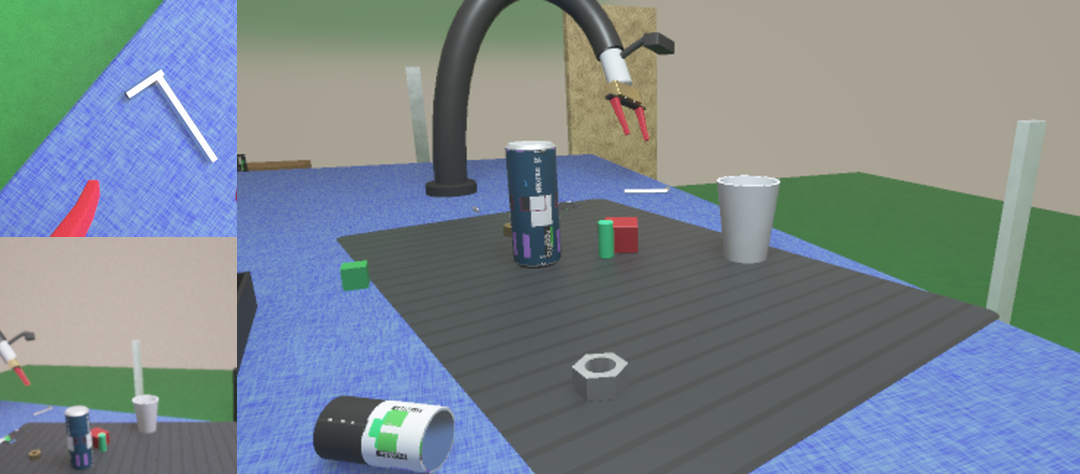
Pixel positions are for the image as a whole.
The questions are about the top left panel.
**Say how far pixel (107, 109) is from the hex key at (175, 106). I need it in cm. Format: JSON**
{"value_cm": 5.3}

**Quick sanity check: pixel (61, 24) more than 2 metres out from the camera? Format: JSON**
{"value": false}

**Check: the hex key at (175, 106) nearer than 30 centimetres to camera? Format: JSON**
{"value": true}

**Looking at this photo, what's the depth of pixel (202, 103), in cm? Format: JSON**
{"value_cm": 26.2}

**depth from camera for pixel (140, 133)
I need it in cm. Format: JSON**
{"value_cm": 25.5}

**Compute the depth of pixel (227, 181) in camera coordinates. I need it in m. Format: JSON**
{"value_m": 0.260}

